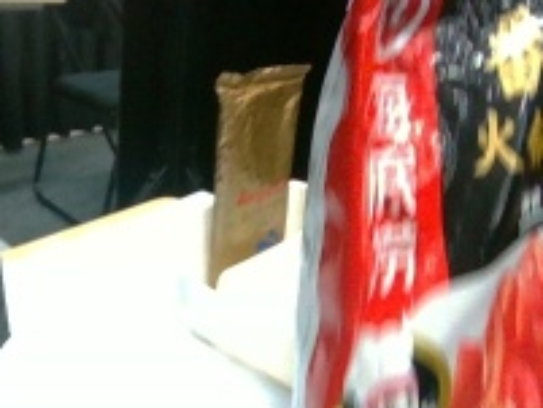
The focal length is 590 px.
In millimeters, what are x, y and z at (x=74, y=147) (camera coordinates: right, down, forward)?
(-878, -251, 2547)

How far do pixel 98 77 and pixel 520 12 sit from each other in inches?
72.95

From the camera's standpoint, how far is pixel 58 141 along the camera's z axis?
2590 mm

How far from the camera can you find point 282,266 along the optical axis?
0.472 metres

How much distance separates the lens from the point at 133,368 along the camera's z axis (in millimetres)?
398

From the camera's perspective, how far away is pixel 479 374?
18.6 centimetres

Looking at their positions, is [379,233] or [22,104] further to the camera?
[22,104]

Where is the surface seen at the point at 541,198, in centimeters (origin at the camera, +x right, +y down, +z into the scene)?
(8.6, -0.2, 19.4)

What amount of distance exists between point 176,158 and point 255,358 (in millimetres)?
1197

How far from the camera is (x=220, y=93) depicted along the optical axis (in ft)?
1.285

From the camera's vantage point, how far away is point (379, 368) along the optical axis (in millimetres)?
170

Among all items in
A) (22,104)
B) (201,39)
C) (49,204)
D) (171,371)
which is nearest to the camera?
(171,371)

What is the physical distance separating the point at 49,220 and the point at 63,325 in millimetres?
1587

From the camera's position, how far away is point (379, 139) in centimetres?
16.4

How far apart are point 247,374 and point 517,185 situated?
276 mm

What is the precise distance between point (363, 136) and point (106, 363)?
30.3 centimetres

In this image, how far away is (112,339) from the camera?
42.4 cm

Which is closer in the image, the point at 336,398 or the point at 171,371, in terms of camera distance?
the point at 336,398

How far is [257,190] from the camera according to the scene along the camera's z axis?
447 mm

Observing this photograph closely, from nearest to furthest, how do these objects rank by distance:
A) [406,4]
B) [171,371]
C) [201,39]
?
[406,4] < [171,371] < [201,39]

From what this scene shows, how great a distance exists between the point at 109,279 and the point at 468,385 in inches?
14.59

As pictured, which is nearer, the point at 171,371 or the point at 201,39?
the point at 171,371

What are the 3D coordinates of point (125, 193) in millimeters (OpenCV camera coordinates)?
(-426, -31, 1679)
